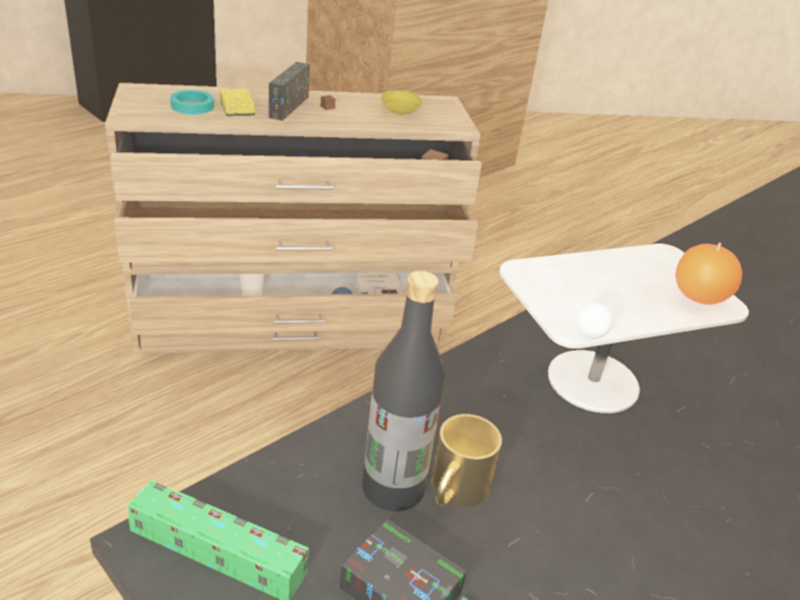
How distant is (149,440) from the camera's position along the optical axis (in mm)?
1921

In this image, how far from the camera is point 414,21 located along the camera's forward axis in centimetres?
263.7

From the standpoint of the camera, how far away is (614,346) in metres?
1.219

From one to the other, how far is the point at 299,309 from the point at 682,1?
288.3cm

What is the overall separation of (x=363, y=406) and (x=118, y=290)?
1.607 m

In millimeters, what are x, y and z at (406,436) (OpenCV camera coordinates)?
(7, 147, 838)

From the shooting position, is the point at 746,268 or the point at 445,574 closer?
the point at 445,574

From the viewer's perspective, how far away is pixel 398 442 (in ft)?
2.768

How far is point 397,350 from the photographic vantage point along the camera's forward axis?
0.800 metres

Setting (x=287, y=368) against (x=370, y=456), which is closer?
(x=370, y=456)

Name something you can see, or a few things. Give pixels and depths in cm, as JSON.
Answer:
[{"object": "box", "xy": [219, 540], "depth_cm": 79.9}]

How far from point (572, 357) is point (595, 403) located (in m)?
0.101

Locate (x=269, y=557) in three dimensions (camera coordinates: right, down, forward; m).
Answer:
(-0.133, 0.262, 0.789)

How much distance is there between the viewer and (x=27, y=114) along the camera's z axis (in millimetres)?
3403

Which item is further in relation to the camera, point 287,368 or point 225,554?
point 287,368

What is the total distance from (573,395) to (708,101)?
3.625 metres

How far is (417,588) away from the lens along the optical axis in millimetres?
781

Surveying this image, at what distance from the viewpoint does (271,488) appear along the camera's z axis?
3.008 feet
